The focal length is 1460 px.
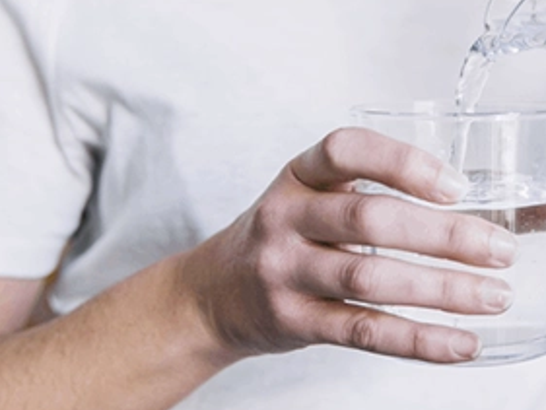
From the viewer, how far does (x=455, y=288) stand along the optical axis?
0.60 metres

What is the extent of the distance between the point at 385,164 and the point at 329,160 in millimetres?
32

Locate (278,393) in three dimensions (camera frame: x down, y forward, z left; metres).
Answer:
(0.12, 0.92, 0.00)

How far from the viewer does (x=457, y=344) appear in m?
0.61

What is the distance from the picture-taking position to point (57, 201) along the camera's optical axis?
94 cm

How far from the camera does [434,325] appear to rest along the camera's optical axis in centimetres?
62

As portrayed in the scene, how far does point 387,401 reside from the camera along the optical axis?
0.91 m

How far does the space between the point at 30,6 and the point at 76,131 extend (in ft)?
0.28

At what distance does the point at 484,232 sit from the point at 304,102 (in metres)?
0.33

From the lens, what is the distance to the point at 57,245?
0.95 m

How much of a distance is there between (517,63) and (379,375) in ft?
0.70

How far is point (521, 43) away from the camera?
0.69 metres

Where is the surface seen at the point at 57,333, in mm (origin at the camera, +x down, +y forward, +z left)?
(70, 832, 118)

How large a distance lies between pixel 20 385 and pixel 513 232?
13.5 inches

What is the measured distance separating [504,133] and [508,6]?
0.32 feet

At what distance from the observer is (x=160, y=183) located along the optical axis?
2.99 feet

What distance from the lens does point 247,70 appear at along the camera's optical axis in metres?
0.91

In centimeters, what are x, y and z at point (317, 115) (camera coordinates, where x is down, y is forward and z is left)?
(-6, 91, -3)
